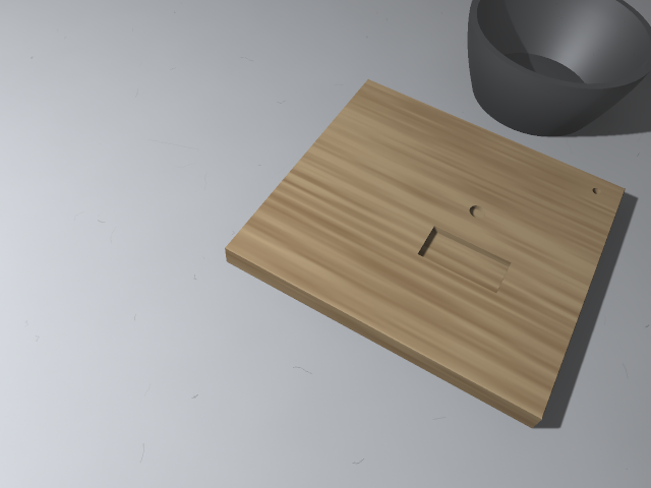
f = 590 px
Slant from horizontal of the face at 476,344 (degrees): 0 degrees
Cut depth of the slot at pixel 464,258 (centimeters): 0.4 centimeters
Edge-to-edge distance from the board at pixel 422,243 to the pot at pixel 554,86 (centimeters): 1.8 centimeters
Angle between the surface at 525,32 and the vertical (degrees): 20 degrees
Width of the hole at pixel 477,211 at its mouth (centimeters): 0.9 centimeters
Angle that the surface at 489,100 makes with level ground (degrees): 70 degrees
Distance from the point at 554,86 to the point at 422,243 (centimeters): 11.9 centimeters
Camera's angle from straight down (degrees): 35 degrees
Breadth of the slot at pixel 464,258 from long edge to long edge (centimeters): 2.2 centimeters
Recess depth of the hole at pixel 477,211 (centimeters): 0.3 centimeters
